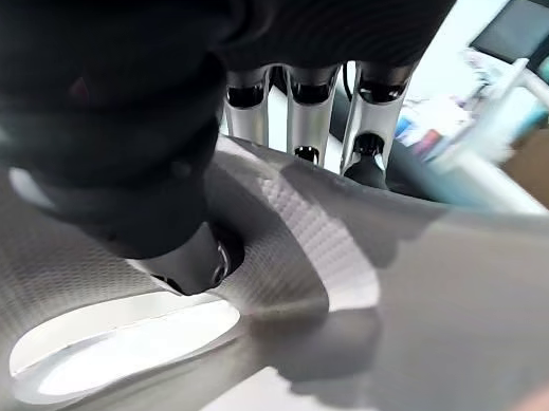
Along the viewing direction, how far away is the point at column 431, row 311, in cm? 9.7 centimetres
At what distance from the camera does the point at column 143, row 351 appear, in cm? 12.6 centimetres
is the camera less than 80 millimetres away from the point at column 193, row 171 yes
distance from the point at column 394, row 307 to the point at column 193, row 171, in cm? 7.4 centimetres
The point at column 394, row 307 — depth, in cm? 10.0 centimetres
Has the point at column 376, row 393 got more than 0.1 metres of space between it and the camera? no
